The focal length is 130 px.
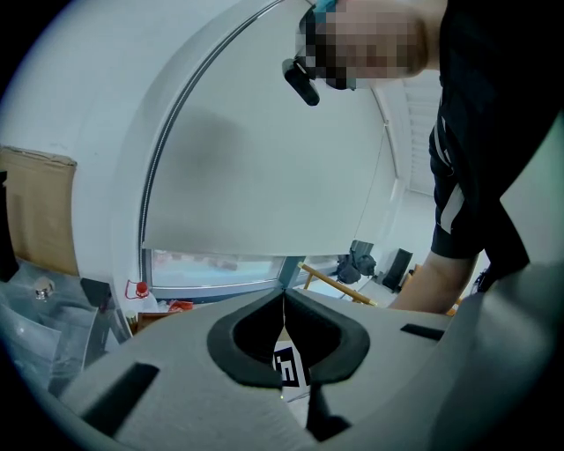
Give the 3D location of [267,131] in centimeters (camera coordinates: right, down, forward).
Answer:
(-6.1, -38.3, 48.4)

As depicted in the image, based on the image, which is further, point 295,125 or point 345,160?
point 345,160

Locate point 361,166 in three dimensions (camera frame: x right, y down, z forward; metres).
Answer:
(0.749, -0.548, 1.086)

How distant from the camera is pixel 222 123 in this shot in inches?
14.78

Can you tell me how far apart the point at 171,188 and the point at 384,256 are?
418.8 centimetres

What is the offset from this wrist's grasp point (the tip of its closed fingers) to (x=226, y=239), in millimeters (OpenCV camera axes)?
(-234, 9, 409)

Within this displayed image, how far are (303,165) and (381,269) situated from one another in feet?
12.357

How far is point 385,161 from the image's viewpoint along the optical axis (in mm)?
1596

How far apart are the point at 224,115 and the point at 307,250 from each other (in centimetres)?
85.5

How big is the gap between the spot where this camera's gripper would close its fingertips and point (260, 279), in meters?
0.962

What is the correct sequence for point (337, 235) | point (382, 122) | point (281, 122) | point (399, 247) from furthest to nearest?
point (399, 247)
point (382, 122)
point (337, 235)
point (281, 122)

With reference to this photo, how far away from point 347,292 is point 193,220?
2.163ft

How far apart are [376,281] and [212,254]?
13.070ft

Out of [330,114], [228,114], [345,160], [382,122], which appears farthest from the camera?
[382,122]

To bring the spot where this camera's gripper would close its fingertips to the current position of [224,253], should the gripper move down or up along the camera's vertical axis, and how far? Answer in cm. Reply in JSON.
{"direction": "down", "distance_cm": 7.0}

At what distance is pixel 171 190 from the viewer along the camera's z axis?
1.141 ft

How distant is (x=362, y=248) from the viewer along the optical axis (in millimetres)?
2342

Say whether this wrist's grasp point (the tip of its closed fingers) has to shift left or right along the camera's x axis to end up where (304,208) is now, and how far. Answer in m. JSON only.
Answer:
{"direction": "right", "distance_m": 0.119}

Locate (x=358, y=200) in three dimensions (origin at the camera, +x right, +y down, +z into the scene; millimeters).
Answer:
(764, -238, 1221)

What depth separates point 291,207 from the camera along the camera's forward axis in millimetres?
687

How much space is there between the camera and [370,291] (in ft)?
7.585

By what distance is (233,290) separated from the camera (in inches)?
29.71

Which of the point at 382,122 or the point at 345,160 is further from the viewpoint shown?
the point at 382,122

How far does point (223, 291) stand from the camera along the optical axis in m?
0.712

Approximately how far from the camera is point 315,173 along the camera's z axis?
729 mm

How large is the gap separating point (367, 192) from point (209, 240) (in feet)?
5.120

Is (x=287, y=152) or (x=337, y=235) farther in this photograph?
(x=337, y=235)
